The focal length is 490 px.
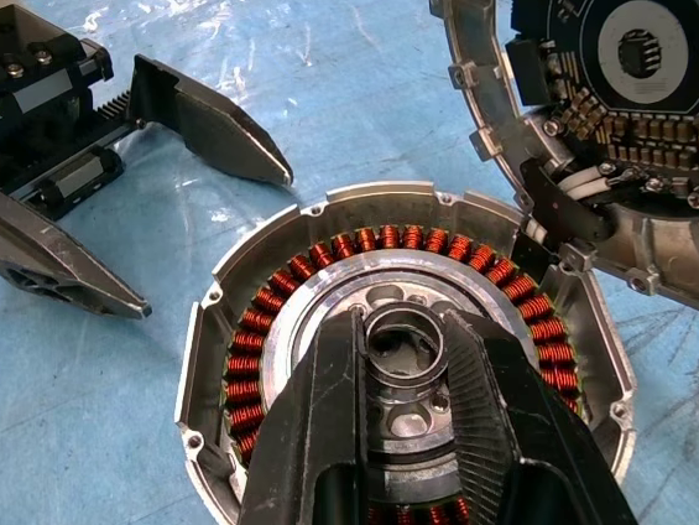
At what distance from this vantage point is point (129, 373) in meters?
0.137

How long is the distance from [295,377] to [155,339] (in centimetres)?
8.4

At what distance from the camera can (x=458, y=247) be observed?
0.401 ft

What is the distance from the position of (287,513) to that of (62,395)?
105 mm

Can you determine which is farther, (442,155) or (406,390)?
(442,155)

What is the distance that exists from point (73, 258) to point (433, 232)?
0.095 meters

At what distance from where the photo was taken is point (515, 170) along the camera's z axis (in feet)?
0.375

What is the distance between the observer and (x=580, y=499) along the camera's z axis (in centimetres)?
5.6

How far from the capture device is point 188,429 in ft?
0.309

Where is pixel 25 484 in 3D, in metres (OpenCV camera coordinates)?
(-0.081, 0.056, 0.119)

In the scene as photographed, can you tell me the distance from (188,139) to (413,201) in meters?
0.100

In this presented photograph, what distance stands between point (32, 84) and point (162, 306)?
3.13 inches

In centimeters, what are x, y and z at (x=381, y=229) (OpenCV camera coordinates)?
(0.8, -0.8, 12.7)

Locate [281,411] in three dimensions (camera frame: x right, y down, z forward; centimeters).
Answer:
(-1.0, 2.2, 7.1)

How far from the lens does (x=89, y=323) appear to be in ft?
0.480

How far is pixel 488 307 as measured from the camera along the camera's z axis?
110 mm

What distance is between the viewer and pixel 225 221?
0.171 meters

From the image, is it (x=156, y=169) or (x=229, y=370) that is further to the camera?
(x=156, y=169)

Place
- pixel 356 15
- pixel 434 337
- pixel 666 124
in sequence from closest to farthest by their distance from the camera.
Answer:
pixel 666 124, pixel 434 337, pixel 356 15

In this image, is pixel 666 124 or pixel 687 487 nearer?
pixel 666 124

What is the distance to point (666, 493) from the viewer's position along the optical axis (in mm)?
109

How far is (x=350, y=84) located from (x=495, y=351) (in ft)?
0.537

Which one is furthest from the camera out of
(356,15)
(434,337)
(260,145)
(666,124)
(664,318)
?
(356,15)
